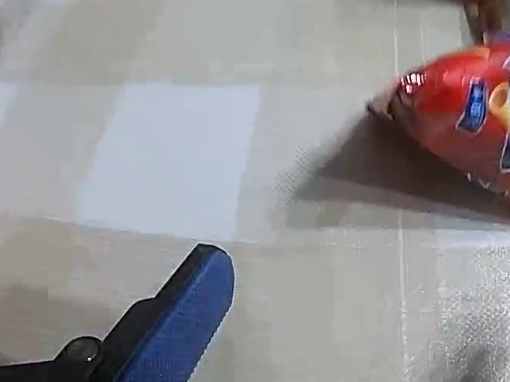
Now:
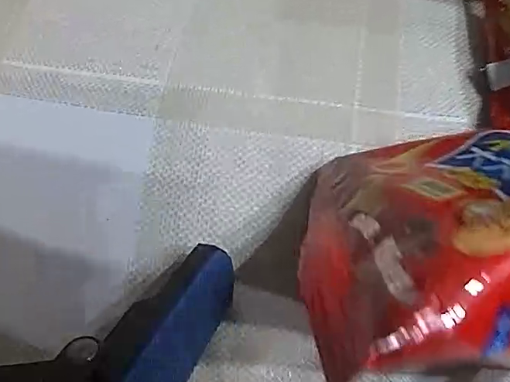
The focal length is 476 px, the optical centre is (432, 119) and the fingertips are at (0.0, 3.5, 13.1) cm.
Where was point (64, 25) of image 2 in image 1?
[178, 42]
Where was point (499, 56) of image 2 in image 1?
[489, 29]
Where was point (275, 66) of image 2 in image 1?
[337, 54]
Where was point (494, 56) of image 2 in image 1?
[486, 29]
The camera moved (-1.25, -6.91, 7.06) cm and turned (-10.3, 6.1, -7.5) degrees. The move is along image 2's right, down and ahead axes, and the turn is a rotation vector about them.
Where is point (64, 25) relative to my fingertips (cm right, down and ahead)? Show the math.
Same point in image 1: (178, 42)
Lens distortion: significant, but it mostly cancels in the depth
Corrected for the turn = (178, 42) rotated by (10.3, -6.1, 7.5) degrees = (112, -99)
Disparity in y = -99 - 25 = -124 px
Pixels from centre = -99 - 119 = -218 px
Depth = (focal length * move down - pixels from centre * move ahead) / disparity = (476 * (-6.91) - (-218) * 7.06) / (-124) = (-3289.16 - (-1539.08)) / (-124) = -1750.08 / (-124) = 14.1 cm
Right of the camera ~ -14.3 cm
Down from the camera ~ -3.6 cm
From the fingertips = (right, down, depth) - fingertips = (-14.3, -3.6, 14.1) - (0.0, 3.5, 13.1) = (-14.3, -7.1, 1.0) cm
Would closing now pinch that exact spot? no
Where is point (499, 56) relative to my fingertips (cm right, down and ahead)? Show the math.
Same point in image 1: (489, 29)
Lens distortion: small
Corrected for the turn = (489, 29) rotated by (10.3, -6.1, 7.5) degrees = (457, -57)
Disparity in y = -57 - 56 = -113 px
Pixels from centre = -57 - 119 = -176 px
Depth = (focal length * move down - pixels from centre * move ahead) / disparity = (476 * (-6.91) - (-176) * 7.06) / (-113) = (-3289.16 - (-1242.56)) / (-113) = -2046.6 / (-113) = 18.1 cm
Right of the camera = (x - centre x) * depth / focal length = (499 - 432) * 18.1 / 476 = 2.5 cm
Down from the camera = (y - centre y) * depth / focal length = (56 - 119) * 18.1 / 476 = -2.4 cm
From the fingertips = (right, down, depth) - fingertips = (2.5, -2.4, 18.1) - (0.0, 3.5, 13.1) = (2.5, -5.9, 5.0) cm
Would closing now pinch that exact spot? no
